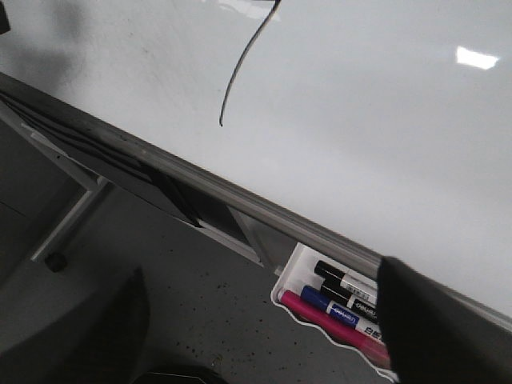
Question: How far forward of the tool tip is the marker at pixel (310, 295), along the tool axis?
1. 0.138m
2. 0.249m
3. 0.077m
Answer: 2.

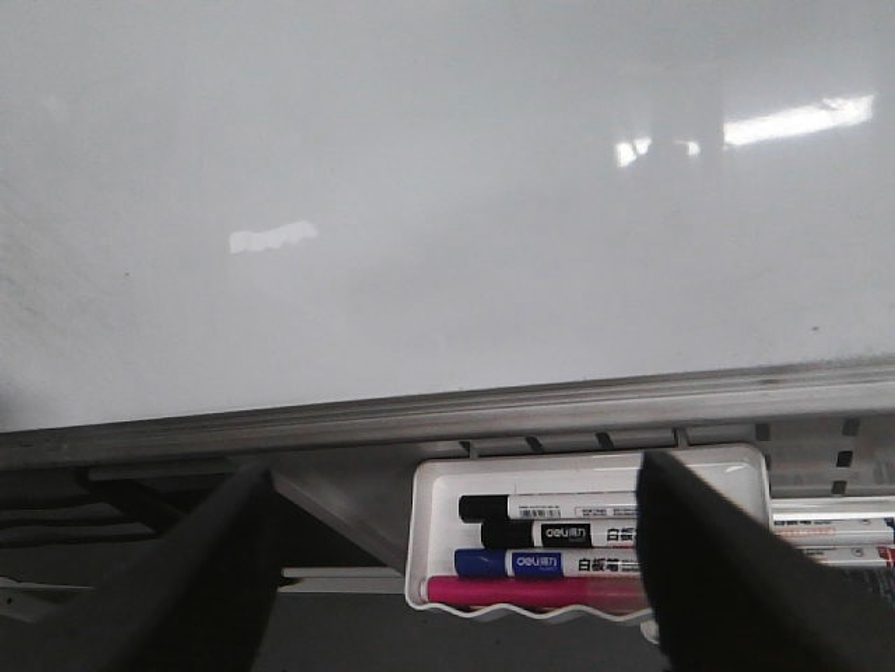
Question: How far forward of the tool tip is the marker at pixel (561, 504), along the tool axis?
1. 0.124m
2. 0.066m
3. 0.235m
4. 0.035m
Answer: 3.

